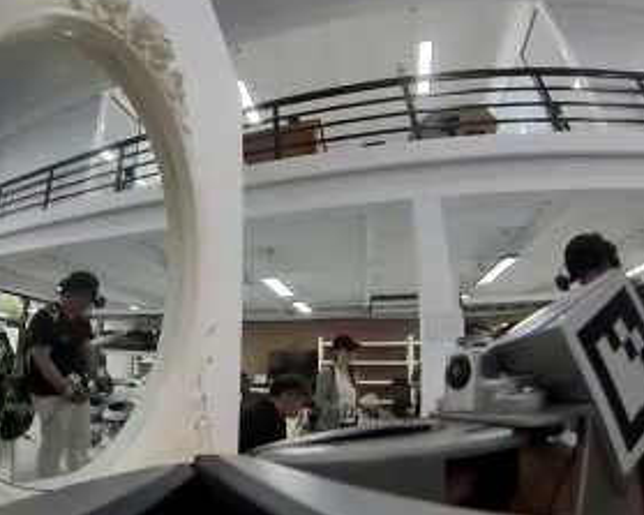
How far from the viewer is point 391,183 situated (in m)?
2.933

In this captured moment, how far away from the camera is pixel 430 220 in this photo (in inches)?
112.29

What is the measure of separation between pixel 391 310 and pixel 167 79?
18.082 feet

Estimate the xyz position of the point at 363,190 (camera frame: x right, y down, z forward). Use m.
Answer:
(0.334, -0.523, 2.908)

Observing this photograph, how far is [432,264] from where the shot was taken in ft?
8.984

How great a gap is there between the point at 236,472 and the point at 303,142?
3.464 m

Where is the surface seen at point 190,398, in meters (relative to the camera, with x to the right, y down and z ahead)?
(-0.202, 0.232, 0.511)

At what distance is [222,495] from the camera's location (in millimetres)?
80

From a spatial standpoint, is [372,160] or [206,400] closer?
[206,400]

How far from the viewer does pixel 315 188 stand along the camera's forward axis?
289.0 cm

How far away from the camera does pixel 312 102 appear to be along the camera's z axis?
140.91 inches

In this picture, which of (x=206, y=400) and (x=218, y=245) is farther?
(x=218, y=245)

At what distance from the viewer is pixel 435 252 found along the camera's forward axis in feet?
9.091

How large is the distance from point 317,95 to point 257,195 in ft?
4.577

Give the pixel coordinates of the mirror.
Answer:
(38,266)

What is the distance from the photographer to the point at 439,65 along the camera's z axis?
11.788 feet

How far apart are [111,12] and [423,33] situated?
3679mm
